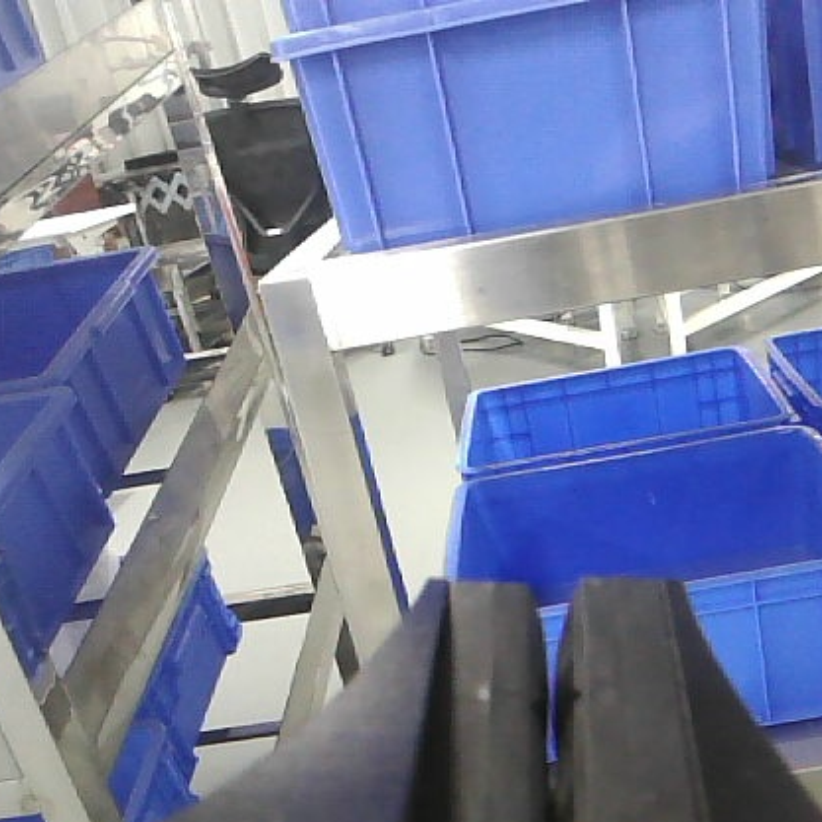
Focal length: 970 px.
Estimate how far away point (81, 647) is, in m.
0.836
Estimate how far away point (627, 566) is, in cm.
115.6
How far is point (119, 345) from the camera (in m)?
1.146
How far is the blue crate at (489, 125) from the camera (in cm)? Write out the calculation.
Real span ~ 32.4 cm
Endpoints: (310, 125), (769, 125)
Span in pixels = 769 - 310 = 459 px
Depth = focal length * real span / span in pixels = 970 * 32.4 / 459 = 68.5 cm
